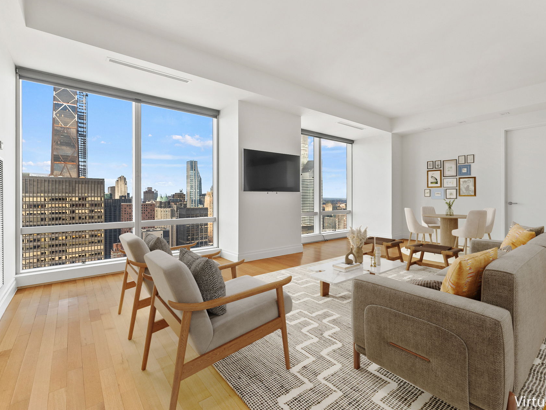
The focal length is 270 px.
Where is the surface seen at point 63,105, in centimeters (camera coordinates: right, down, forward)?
(-283, -136, 398)

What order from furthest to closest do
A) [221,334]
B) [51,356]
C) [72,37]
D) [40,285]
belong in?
1. [40,285]
2. [72,37]
3. [51,356]
4. [221,334]

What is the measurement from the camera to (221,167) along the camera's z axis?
5.20 meters

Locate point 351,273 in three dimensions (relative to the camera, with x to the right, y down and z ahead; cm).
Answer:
(85, 73, 290)

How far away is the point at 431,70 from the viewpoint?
12.9 feet

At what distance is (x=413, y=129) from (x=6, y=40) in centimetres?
687

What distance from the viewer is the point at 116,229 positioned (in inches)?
171

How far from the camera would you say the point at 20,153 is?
3714mm

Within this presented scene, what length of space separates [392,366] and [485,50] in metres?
4.02

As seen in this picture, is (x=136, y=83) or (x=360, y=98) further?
(x=360, y=98)

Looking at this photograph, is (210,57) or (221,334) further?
(210,57)

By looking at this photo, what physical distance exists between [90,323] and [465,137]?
7.09 m

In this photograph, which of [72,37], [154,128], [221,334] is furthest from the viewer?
[154,128]

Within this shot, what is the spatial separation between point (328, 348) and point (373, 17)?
10.5ft

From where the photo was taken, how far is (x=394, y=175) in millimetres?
6655

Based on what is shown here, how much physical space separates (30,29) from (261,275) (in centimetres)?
361

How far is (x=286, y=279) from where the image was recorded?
180 centimetres

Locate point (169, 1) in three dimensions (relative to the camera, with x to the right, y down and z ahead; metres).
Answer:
(-1.01, -2.02, 2.77)

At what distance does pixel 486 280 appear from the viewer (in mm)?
1259

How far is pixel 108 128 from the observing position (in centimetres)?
428

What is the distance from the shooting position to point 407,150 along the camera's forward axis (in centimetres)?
679

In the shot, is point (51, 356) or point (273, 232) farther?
point (273, 232)

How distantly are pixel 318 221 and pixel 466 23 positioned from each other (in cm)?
487
